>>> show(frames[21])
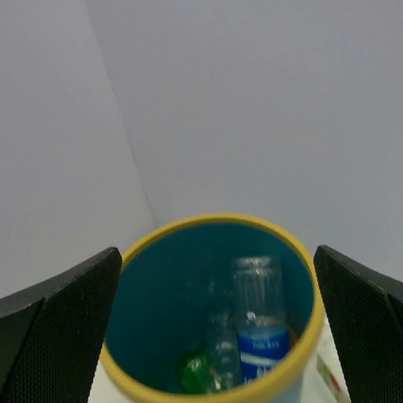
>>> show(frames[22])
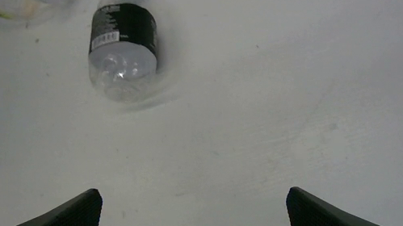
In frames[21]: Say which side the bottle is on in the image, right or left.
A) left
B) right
B) right
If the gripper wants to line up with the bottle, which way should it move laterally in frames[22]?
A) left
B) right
A) left
